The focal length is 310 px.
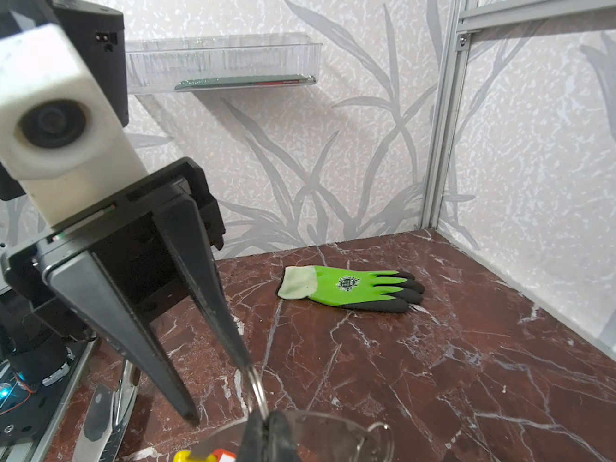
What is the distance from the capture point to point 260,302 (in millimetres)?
547

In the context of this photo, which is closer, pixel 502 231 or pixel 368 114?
pixel 502 231

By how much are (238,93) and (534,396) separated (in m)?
0.641

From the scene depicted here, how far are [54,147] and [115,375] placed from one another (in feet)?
1.391

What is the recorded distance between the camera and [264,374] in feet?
1.353

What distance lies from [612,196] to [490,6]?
0.345 meters

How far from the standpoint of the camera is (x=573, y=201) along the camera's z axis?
52.6 centimetres

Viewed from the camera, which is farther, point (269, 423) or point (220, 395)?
point (220, 395)

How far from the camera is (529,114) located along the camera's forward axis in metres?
0.576

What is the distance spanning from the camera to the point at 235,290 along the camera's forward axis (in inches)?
22.65

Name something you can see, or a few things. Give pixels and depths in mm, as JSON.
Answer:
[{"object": "green glove", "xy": [349, 286], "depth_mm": 561}]

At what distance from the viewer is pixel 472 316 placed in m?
0.520

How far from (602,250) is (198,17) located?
0.723 metres

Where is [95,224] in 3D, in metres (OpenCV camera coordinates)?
(-0.099, -0.003, 0.131)

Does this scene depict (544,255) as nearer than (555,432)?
No

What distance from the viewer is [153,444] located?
0.324m

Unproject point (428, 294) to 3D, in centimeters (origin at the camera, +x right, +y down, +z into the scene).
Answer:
(20.2, 10.4, 56.9)

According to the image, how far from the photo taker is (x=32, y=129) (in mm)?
87
